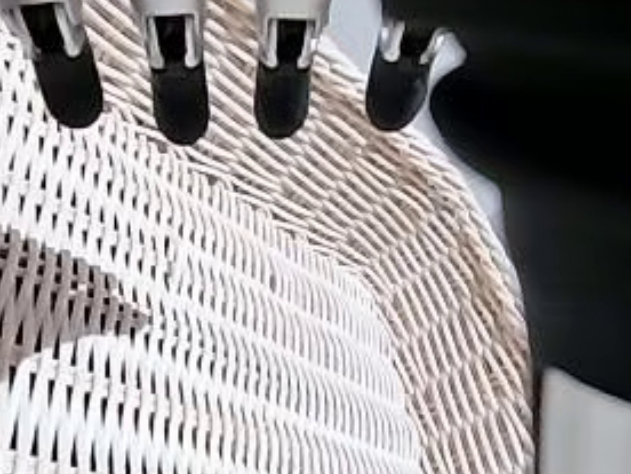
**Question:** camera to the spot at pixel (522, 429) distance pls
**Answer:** About 29.9 centimeters.

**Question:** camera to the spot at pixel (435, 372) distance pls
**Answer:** About 32.4 centimeters.

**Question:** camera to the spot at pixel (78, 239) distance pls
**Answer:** About 20.4 centimeters.

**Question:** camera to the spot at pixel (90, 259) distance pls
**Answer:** About 20.3 centimeters.

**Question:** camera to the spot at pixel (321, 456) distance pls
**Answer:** About 24.4 centimeters.

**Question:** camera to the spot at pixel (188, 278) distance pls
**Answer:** About 23.8 centimeters.

